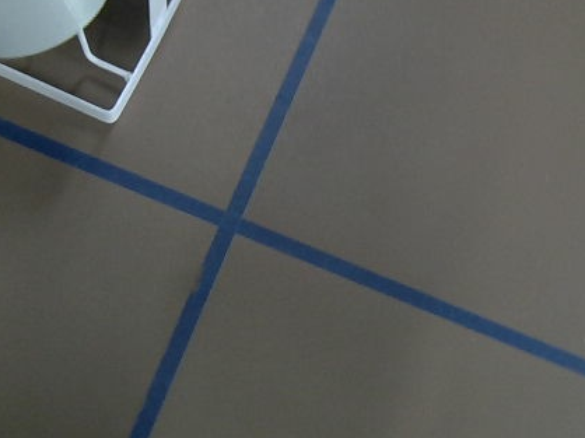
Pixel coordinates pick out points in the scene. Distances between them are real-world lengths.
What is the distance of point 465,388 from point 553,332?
68mm

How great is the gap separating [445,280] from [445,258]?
0.014 meters

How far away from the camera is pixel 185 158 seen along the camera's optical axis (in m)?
0.374

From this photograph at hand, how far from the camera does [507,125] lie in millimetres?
419

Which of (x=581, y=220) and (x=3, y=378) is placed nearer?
(x=3, y=378)

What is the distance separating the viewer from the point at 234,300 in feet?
1.180

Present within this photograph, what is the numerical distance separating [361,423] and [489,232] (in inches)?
5.52

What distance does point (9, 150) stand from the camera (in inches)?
14.09

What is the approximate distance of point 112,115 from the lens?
364 mm

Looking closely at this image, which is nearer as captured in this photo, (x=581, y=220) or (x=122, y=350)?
(x=122, y=350)

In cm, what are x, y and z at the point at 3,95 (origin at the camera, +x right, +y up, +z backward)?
(-16.1, 6.9, -36.5)

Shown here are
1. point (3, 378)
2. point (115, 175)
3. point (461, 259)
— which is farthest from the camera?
point (461, 259)

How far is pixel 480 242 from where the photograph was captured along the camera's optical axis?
1.297 ft

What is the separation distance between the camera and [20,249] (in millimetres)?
346

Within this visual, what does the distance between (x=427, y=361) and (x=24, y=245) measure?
0.763 ft

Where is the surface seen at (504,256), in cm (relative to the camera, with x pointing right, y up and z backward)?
(13.0, -2.3, -39.6)

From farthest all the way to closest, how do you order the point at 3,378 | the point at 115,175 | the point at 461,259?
1. the point at 461,259
2. the point at 115,175
3. the point at 3,378

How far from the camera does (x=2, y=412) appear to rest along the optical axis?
0.325 meters

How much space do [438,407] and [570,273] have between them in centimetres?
12.2

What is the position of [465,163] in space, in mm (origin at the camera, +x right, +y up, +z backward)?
(109, 35, -407)

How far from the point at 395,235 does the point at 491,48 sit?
15.0 centimetres

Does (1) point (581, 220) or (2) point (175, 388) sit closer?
(2) point (175, 388)

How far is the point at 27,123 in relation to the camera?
363 millimetres
